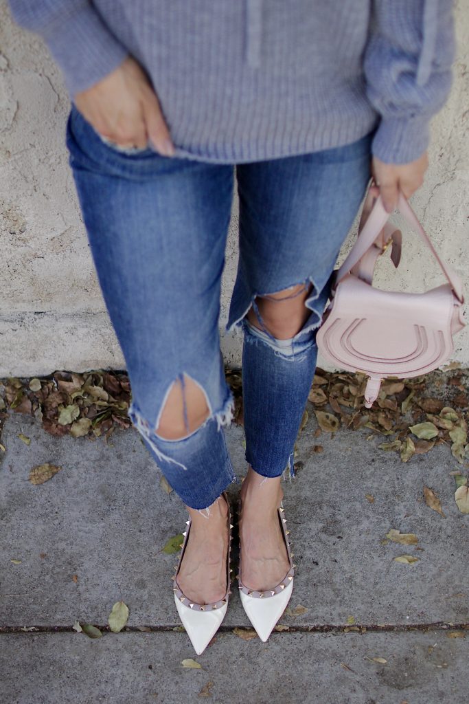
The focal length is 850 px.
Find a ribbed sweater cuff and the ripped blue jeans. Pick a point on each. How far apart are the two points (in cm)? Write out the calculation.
Ribbed sweater cuff: at (401, 139), depth ≈ 100.4 cm
Ripped blue jeans: at (184, 287), depth ≈ 106.2 cm
Gap in the image plane ≈ 30.8 cm
Depth gap = 106.2 - 100.4 = 5.8 cm
Total distance = √(gap in the image plane² + depth gap²) = √(30.8² + 5.8²) = 31.3 cm
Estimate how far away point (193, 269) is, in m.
1.060
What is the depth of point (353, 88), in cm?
98.6
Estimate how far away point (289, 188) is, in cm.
106.5
